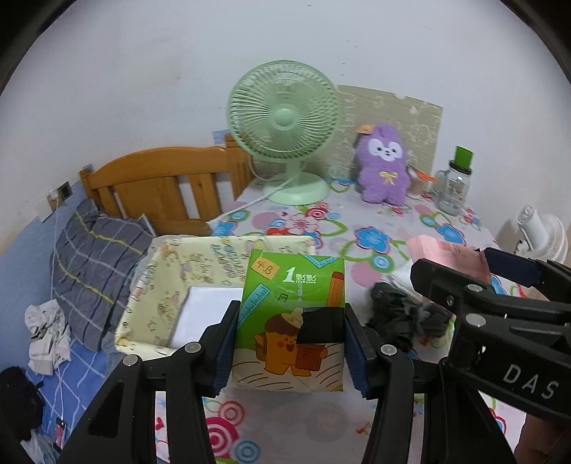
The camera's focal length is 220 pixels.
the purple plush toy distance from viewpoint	466 millimeters
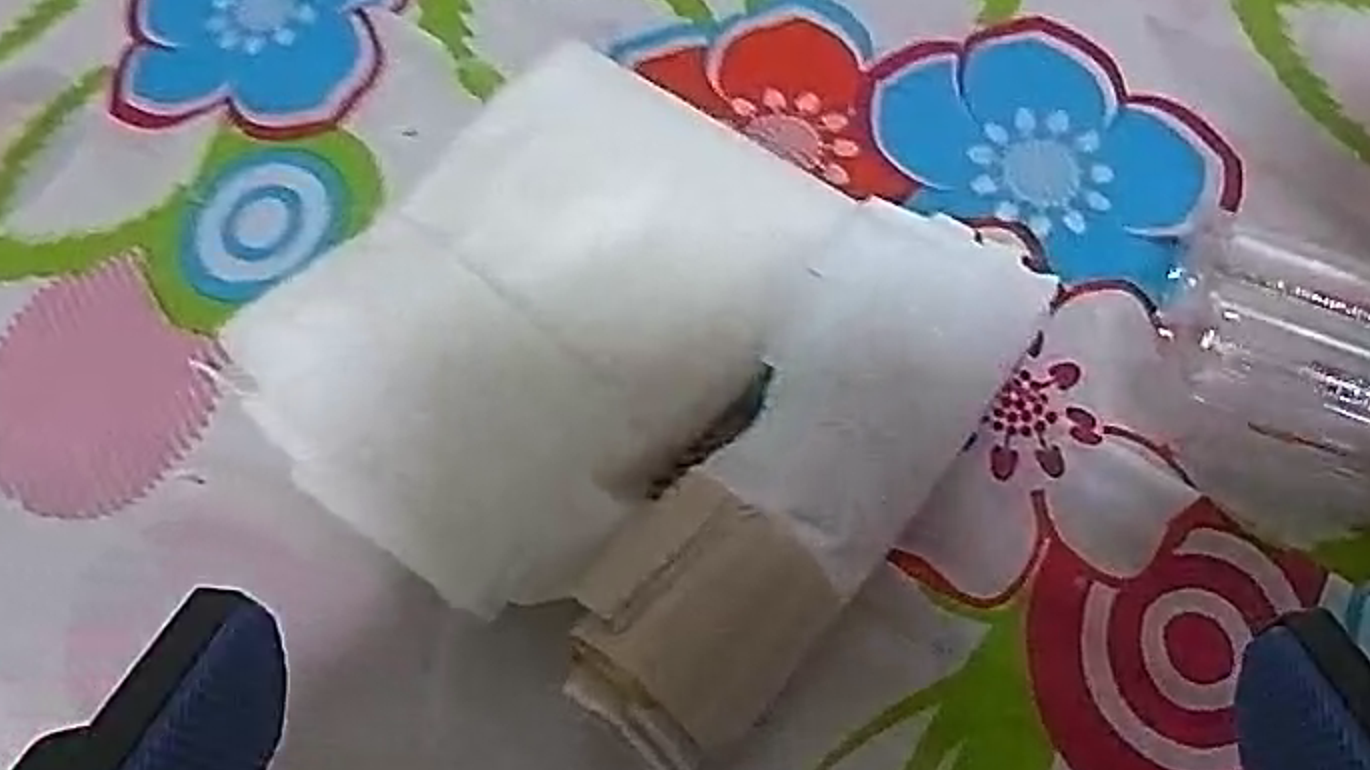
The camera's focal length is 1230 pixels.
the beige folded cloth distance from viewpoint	154 millimeters
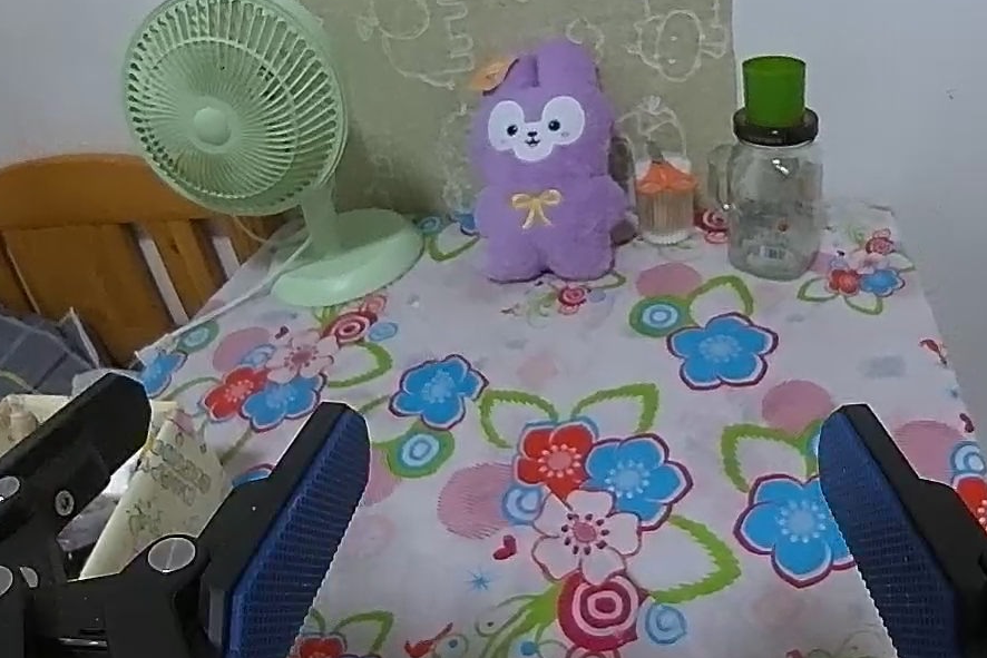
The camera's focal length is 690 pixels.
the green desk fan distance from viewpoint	505 millimeters
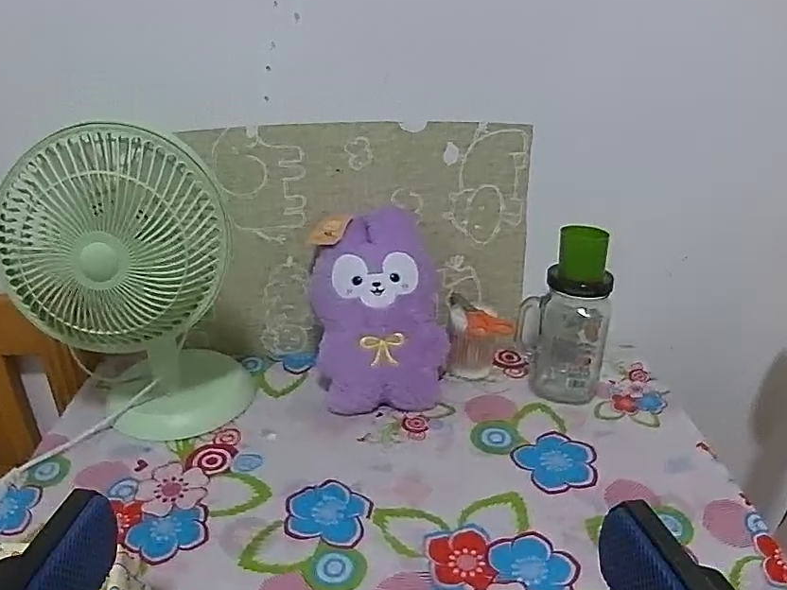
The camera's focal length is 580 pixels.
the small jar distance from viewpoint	644 millimeters
